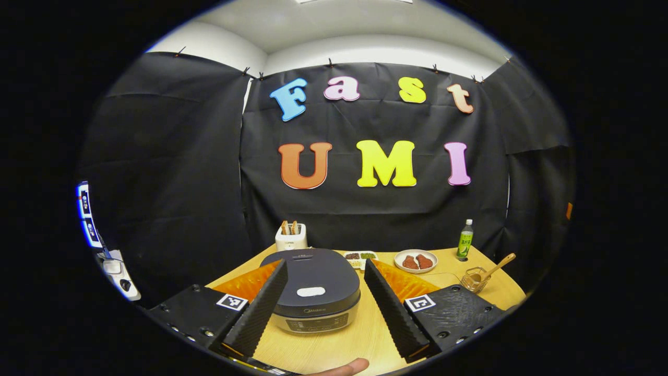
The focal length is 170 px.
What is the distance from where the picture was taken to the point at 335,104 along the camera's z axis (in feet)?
3.124

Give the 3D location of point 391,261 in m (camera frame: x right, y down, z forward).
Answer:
(0.272, 0.387, 0.694)

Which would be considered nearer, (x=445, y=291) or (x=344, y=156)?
(x=445, y=291)

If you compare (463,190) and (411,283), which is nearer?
(411,283)

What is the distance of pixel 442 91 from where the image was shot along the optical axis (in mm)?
814

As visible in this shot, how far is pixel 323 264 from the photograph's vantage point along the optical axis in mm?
363

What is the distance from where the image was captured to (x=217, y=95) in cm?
73.5

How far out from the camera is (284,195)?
3.239ft

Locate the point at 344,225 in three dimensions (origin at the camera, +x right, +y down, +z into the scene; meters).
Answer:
(0.065, 0.248, 0.982)

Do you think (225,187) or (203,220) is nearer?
(203,220)

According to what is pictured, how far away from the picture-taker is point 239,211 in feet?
3.186

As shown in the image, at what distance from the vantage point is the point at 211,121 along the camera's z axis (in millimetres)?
760

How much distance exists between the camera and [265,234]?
100.9 centimetres

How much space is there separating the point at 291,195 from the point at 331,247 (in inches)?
17.30

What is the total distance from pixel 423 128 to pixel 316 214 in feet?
3.039

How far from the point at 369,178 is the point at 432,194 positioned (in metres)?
0.412

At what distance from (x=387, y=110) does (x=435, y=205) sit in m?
0.739

